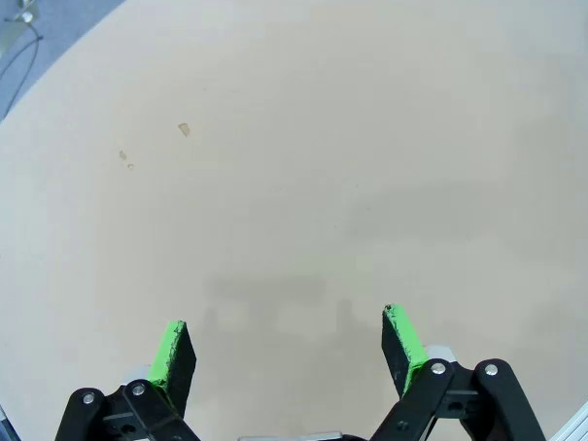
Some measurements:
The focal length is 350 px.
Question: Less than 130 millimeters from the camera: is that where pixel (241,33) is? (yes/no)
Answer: No

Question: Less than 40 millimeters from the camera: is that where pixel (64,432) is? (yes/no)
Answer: No

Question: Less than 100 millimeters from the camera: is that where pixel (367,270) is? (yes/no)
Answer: No

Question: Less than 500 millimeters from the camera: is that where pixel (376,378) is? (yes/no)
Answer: Yes

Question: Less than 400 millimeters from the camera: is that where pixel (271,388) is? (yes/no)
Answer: Yes

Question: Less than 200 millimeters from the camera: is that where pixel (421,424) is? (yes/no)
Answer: Yes

